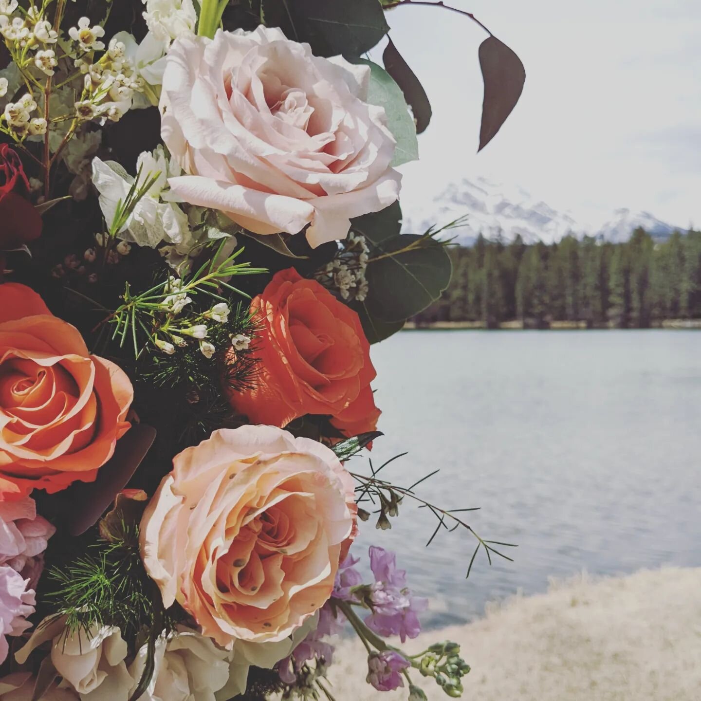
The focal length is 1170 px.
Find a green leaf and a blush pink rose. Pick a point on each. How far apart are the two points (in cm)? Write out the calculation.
Green leaf: at (393, 113), depth ≈ 47.7 cm
Blush pink rose: at (274, 134), depth ≈ 40.2 cm
Gap across the image ≈ 4.9 cm
Depth gap = 47.7 − 40.2 = 7.5 cm
Distance = √(gap across the image² + depth gap²) = √(4.9² + 7.5²) = 9.0 cm
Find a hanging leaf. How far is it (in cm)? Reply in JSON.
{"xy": [498, 85], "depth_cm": 51.9}
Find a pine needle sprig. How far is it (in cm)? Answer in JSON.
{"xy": [167, 295], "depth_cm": 41.0}
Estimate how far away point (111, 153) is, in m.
0.449
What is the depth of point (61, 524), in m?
0.418
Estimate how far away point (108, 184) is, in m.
0.413
